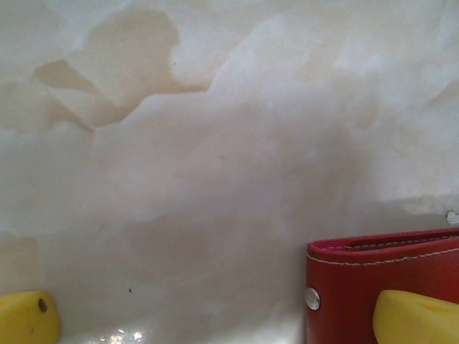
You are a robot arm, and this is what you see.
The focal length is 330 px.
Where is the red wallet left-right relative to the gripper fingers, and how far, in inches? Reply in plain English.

Estimate: 2.7 inches right.

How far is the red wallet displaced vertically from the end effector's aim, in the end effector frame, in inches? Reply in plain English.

Nudge it 0.3 inches up.

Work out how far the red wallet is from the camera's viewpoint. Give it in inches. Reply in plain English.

3.9 inches.

